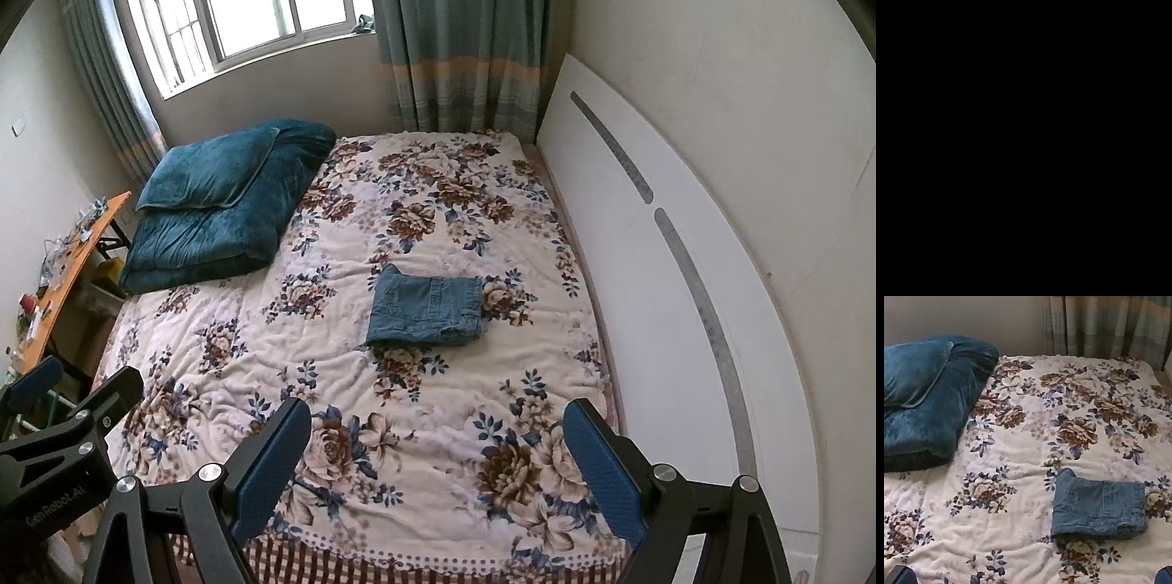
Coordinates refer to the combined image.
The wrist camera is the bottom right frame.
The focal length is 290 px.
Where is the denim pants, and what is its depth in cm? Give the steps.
Position in the image: (1099, 510)
Edge pixels: (1052, 503), (1144, 503)
Size in pixels = 1144 - 1052 = 92 px
Physical size ≈ 28.3 cm
Distance from the camera = focal length * physical size / size in pixels = 290 * 28.3 / 92 = 89.2 cm
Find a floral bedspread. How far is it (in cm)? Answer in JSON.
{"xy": [986, 549], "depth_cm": 82.3}
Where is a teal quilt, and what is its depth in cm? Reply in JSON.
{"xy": [892, 417], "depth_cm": 103.3}
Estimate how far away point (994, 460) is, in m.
1.03
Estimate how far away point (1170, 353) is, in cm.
139.0
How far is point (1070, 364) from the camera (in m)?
1.39
